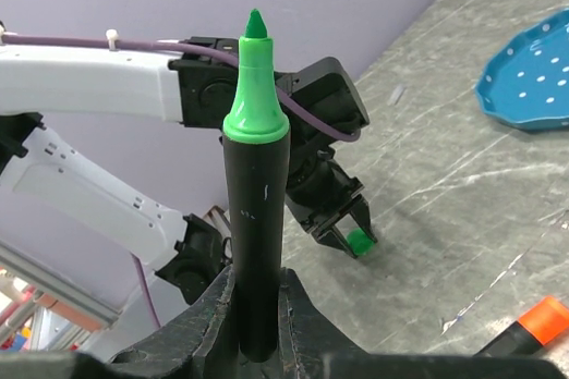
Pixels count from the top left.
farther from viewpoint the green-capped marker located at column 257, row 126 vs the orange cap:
orange cap
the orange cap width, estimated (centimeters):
3.3
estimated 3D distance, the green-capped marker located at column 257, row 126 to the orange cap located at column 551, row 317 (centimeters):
33.3
